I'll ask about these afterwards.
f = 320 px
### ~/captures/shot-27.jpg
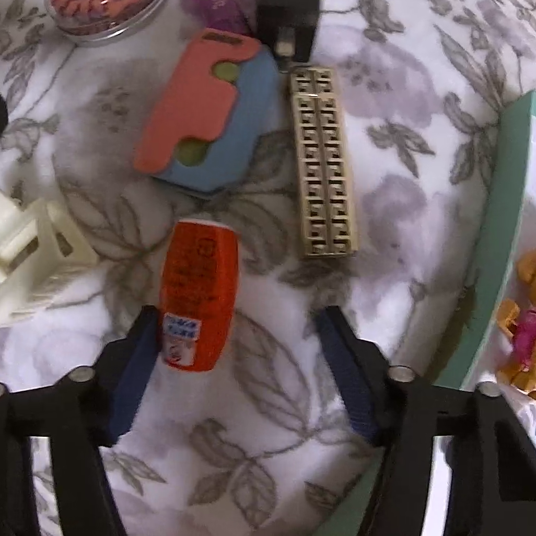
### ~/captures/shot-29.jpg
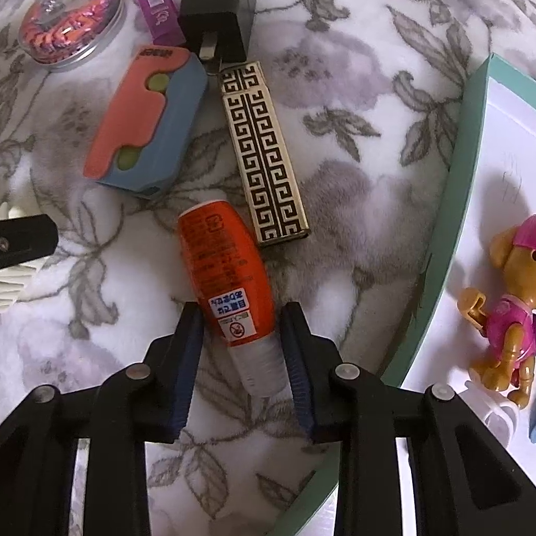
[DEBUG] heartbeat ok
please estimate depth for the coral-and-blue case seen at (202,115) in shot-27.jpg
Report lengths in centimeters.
11.5 centimetres
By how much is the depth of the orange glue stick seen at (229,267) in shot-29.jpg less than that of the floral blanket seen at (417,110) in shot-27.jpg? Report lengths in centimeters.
2.2 centimetres
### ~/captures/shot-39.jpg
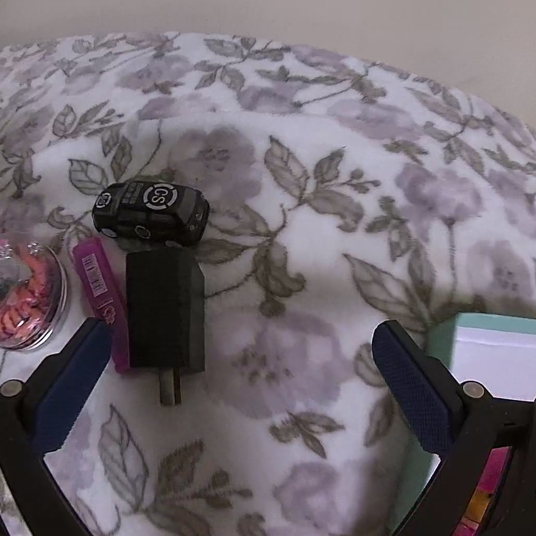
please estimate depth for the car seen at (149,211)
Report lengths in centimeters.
16.7 centimetres
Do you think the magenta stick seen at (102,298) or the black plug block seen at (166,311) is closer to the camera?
The black plug block
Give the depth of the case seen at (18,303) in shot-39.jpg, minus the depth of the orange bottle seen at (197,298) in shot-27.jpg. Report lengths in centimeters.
4.3 centimetres
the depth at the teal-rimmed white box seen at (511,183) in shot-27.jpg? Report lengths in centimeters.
10.7 centimetres
